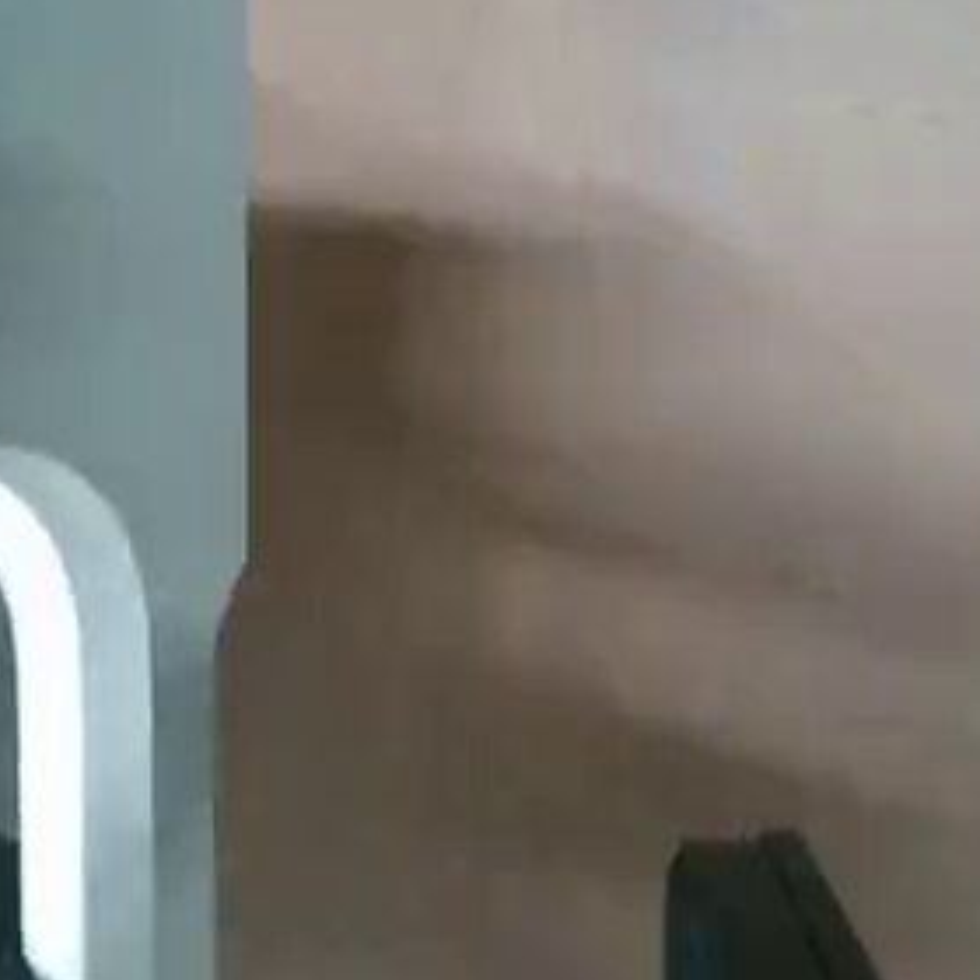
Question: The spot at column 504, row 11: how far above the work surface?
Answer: Its height is 0.0 in.

